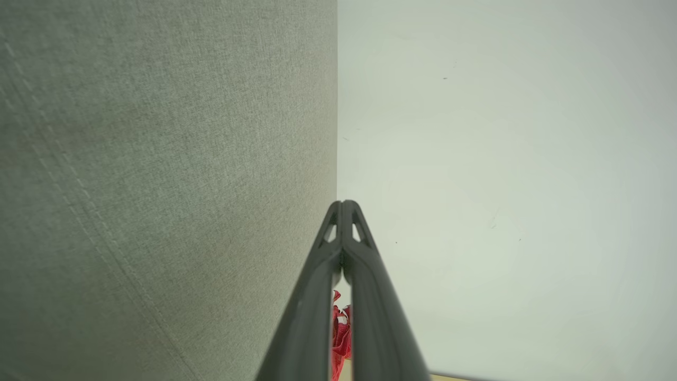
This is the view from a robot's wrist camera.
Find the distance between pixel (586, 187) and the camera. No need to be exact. Maybe 47 centimeters.
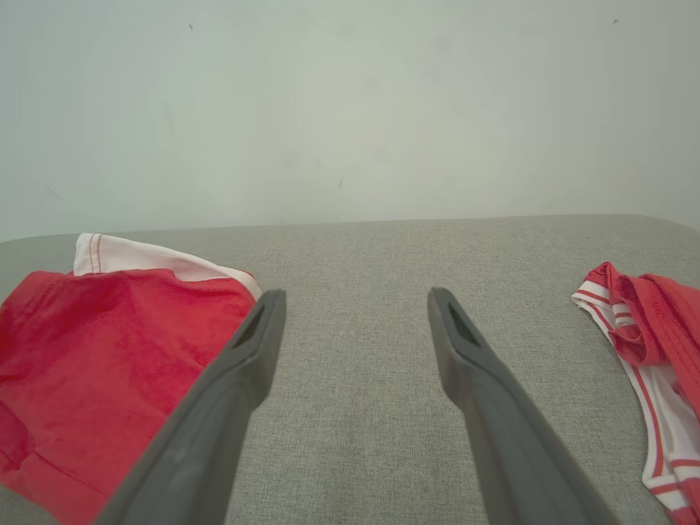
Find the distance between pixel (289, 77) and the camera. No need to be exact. Maybe 50 centimeters.
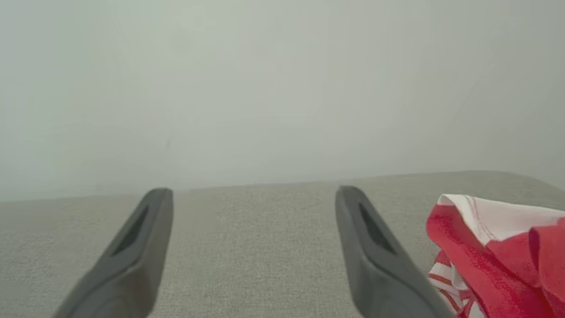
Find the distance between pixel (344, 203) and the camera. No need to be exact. Maybe 10 centimeters.
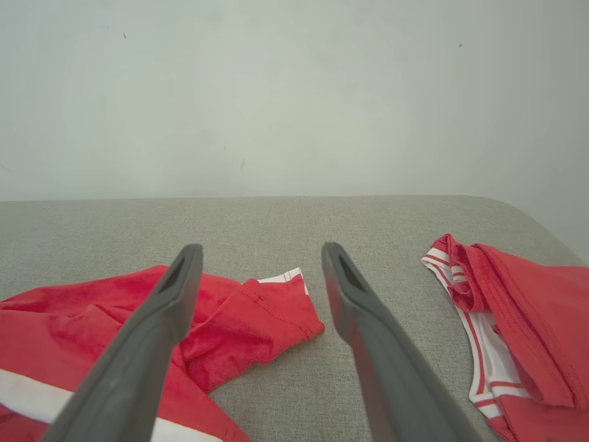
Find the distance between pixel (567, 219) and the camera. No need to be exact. Maybe 61 centimeters.
